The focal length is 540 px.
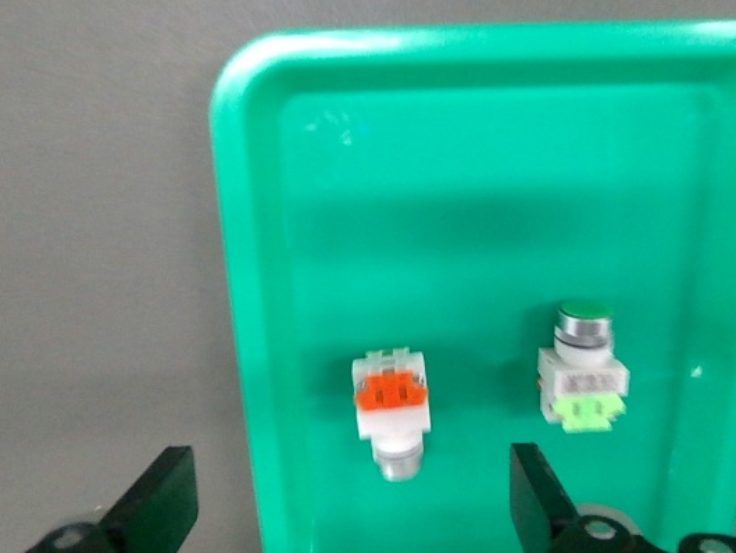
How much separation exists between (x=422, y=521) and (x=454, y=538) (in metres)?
0.024

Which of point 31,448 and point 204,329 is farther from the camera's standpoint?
point 31,448

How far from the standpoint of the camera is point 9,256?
0.904 feet

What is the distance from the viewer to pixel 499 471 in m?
0.312

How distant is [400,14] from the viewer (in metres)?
0.242

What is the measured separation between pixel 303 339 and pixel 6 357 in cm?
15.9

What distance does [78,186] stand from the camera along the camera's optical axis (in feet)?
0.869

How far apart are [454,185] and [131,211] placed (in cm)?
16.0

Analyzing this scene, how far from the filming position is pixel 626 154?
25.9 centimetres

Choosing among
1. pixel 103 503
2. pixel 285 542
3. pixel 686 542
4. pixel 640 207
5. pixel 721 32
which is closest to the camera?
pixel 686 542

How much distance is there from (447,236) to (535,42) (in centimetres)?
9.7

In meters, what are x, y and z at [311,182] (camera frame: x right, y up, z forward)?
(-0.027, 0.046, 0.264)

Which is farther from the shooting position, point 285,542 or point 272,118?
point 285,542

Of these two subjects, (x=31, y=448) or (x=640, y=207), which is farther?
(x=31, y=448)

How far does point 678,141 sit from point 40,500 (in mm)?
400

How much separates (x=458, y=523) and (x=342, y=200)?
0.207 metres

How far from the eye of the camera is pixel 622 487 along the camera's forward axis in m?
0.314

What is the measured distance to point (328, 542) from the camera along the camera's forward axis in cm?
32.5

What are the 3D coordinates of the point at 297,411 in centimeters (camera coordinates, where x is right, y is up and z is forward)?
(-3.8, -7.4, 29.4)

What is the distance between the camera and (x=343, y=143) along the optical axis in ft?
0.847

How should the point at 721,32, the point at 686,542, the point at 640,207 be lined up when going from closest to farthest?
the point at 686,542 < the point at 721,32 < the point at 640,207

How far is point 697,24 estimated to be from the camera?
8.67 inches

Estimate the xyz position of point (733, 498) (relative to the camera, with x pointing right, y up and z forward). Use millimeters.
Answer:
(200, -121, 284)
